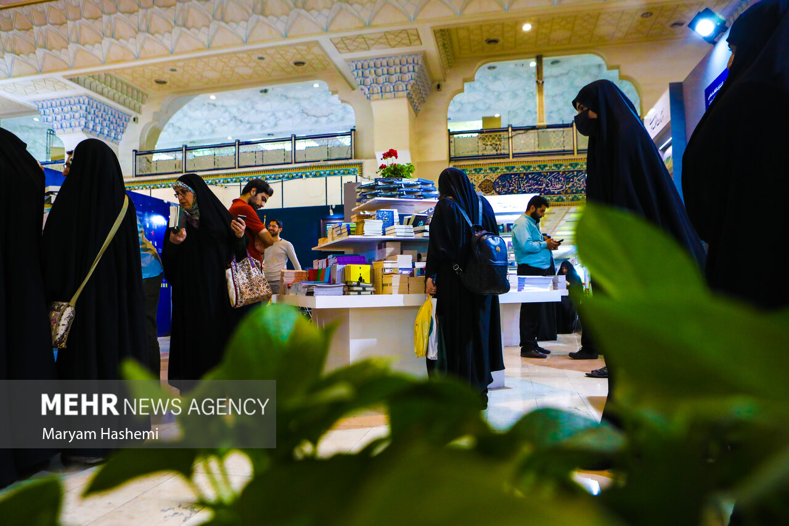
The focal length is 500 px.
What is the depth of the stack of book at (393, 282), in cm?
280.7
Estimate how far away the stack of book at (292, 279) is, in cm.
369.1
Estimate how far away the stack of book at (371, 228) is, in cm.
323.8
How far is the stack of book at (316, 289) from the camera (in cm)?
271.3
